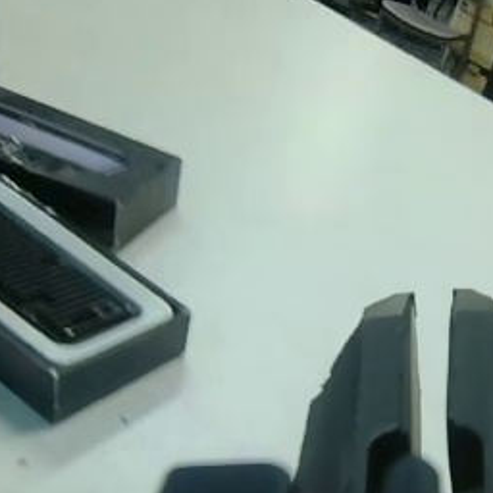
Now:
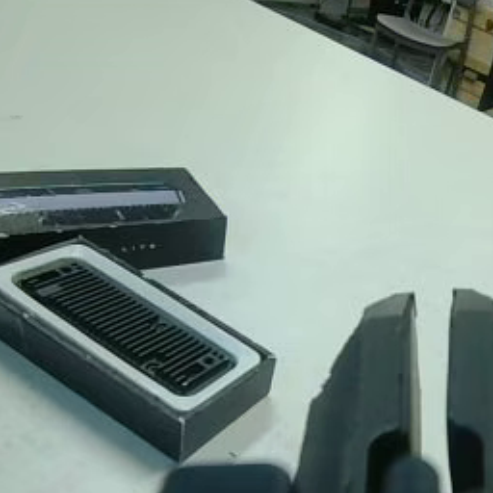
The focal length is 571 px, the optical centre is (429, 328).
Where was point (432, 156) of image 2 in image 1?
[414, 129]
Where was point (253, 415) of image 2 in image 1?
[158, 377]
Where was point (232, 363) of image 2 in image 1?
[135, 315]
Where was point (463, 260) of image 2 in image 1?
[433, 235]
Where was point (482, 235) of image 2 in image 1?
[458, 212]
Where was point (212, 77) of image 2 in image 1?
[184, 26]
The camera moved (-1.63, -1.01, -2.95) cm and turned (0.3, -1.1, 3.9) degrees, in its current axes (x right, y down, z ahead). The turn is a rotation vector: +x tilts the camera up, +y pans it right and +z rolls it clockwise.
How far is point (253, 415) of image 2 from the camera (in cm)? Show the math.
Same point in image 1: (158, 377)
Lens distortion: small
Without the rotation = (158, 377) rotated by (-0.3, 1.1, -3.9) degrees = (175, 397)
Disparity in x = 175 - 253 = -78 px
Pixels from centre = 175 - 429 = -254 px
Depth = (focal length * move right - pixels from centre * move ahead) / disparity = (571 * (-1.63) - (-254) * (-2.95)) / (-78) = (-930.73 - 749.3) / (-78) = -1680.03 / (-78) = 21.5 cm
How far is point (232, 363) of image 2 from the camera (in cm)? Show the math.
Same point in image 1: (135, 315)
Lens distortion: small
Without the rotation = (135, 315) rotated by (-0.3, 1.1, -3.9) degrees = (149, 338)
Disparity in x = 149 - 232 = -83 px
Pixels from centre = 149 - 429 = -280 px
Depth = (focal length * move right - pixels from centre * move ahead) / disparity = (571 * (-1.63) - (-280) * (-2.95)) / (-83) = (-930.73 - 826) / (-83) = -1756.73 / (-83) = 21.2 cm
